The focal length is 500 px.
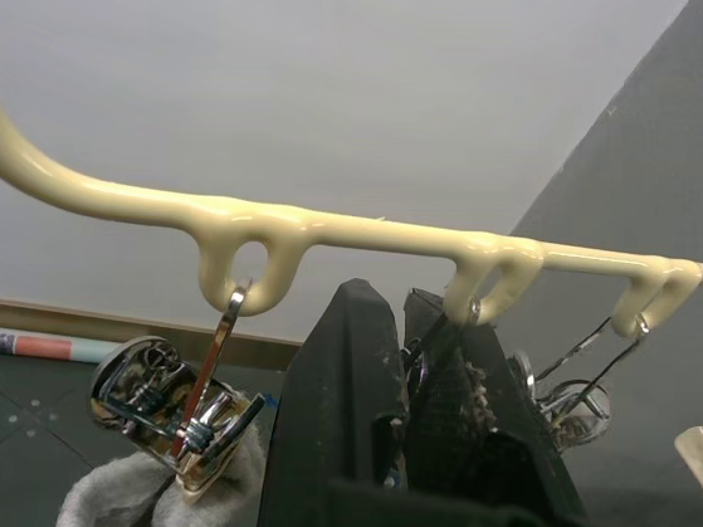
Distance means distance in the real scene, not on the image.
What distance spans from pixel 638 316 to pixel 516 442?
0.065 meters

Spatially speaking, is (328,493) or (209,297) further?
(209,297)

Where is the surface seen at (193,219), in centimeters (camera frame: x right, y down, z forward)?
(-2.3, -0.6, 7.3)

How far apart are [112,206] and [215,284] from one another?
0.019m

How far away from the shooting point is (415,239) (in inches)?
3.01

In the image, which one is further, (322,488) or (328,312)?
(328,312)

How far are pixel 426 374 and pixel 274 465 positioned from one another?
0.087ft

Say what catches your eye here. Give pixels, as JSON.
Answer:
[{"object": "clip", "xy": [182, 408]}]

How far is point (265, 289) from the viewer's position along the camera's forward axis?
81 millimetres

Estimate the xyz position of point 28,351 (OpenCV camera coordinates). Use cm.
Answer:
(-55.4, 15.1, 83.8)

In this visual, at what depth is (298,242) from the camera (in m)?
0.076

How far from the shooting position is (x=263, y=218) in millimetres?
75

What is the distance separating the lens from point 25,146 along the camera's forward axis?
7.1 cm

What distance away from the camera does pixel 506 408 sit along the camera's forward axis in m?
0.064

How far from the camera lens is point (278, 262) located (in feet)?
0.256

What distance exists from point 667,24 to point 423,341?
923mm

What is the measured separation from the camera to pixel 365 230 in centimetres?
7.6

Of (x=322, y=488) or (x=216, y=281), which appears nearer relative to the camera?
(x=322, y=488)
